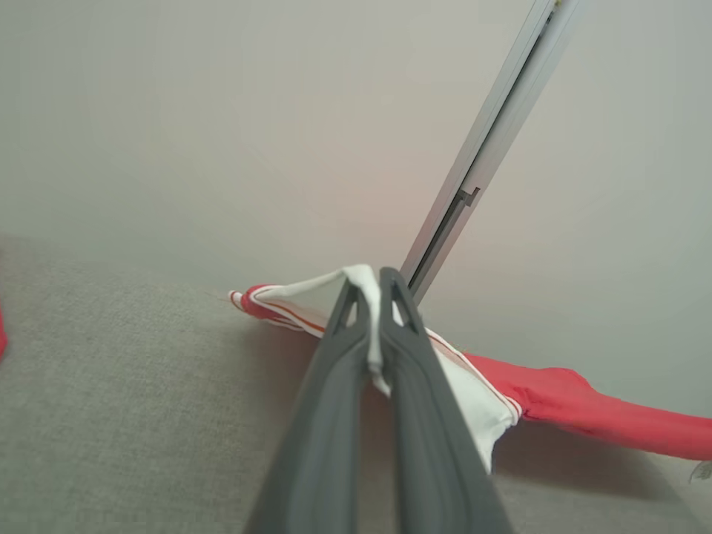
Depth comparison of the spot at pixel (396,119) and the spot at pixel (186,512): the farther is the spot at pixel (396,119).
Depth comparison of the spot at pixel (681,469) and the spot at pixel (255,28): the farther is the spot at pixel (255,28).
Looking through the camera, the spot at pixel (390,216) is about sixty centimetres away.
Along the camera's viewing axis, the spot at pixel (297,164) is fifty-five centimetres out.
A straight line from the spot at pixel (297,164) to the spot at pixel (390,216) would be seventeen centimetres long.
